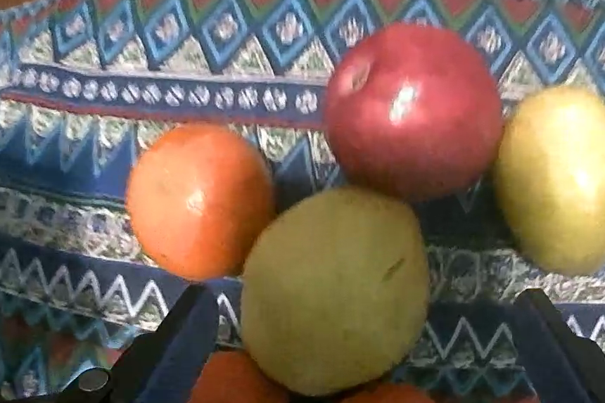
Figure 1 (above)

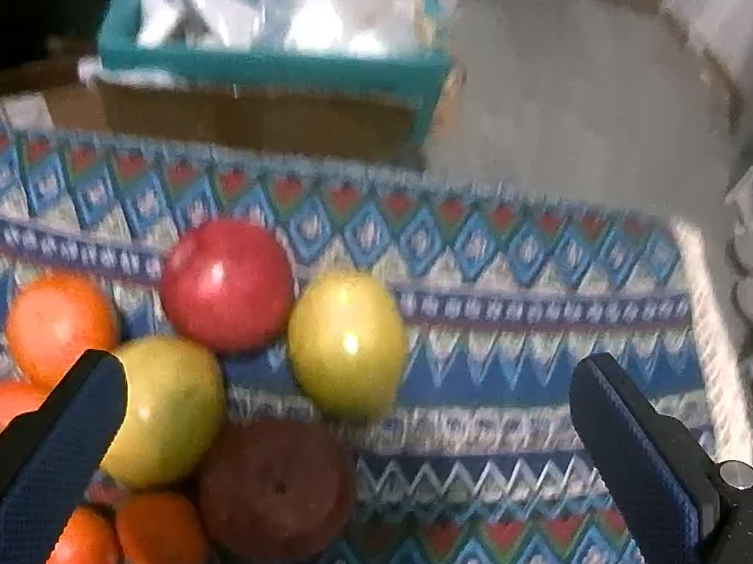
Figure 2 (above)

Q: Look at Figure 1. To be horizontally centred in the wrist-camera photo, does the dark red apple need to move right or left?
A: left
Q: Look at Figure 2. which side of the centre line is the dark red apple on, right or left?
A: left
